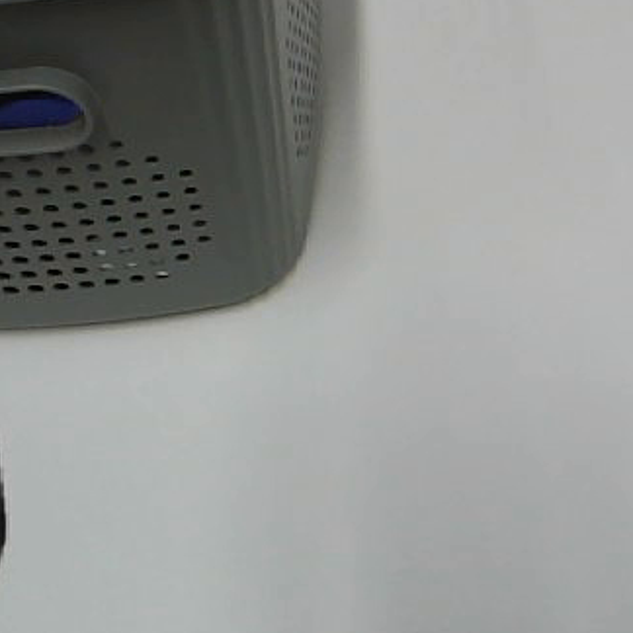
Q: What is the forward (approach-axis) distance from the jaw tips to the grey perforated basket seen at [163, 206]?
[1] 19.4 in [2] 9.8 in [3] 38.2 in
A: 2
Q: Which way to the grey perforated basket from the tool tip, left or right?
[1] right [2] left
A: 2
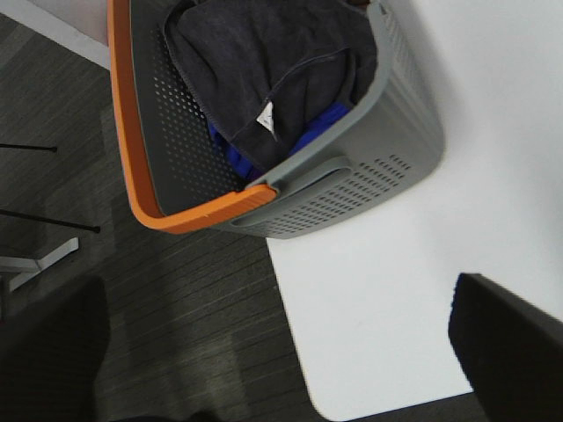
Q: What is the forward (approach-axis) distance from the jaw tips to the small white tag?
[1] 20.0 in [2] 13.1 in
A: 2
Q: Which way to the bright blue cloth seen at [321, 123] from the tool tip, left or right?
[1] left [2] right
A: 2
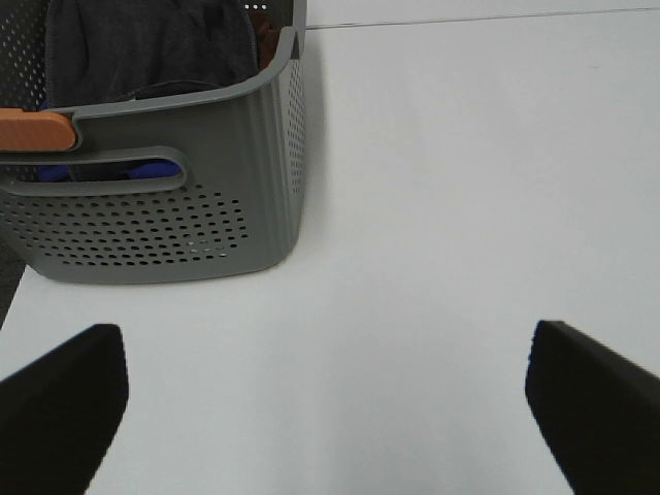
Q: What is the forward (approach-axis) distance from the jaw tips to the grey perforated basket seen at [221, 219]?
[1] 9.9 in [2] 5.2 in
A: 1
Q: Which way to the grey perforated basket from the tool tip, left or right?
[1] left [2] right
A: 1
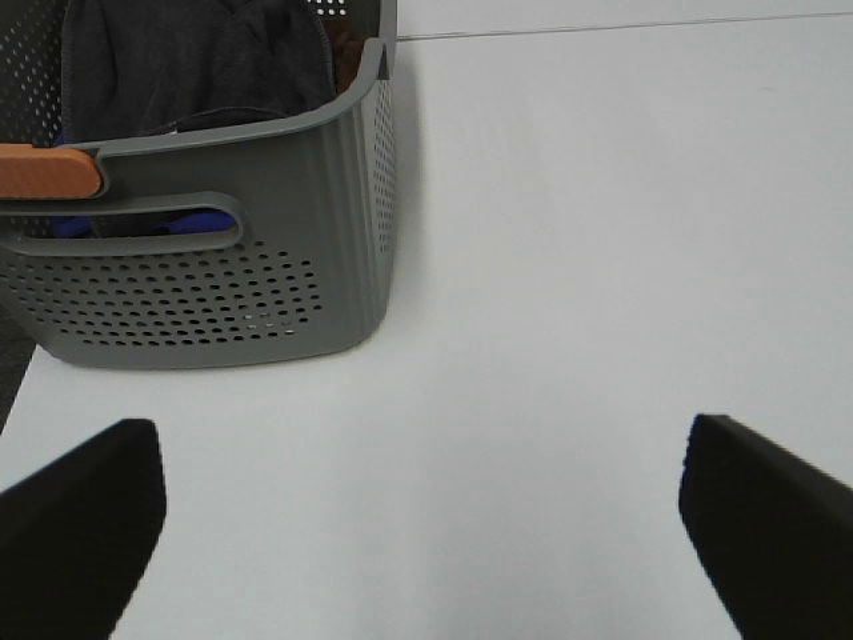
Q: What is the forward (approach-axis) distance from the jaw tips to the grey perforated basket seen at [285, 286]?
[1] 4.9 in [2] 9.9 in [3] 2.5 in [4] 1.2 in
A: 2
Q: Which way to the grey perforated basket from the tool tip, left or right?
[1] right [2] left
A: 2
